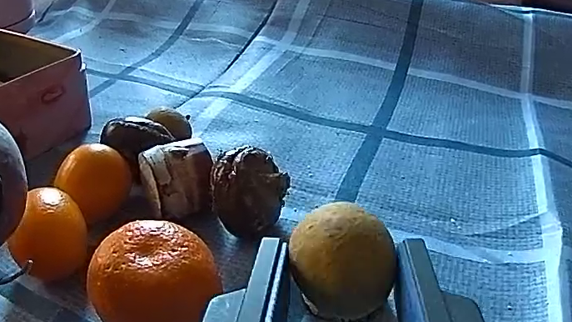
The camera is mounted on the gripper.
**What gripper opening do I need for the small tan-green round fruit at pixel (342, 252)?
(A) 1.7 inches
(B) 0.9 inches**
B

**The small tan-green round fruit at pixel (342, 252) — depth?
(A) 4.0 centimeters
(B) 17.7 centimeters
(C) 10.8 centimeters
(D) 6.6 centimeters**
C

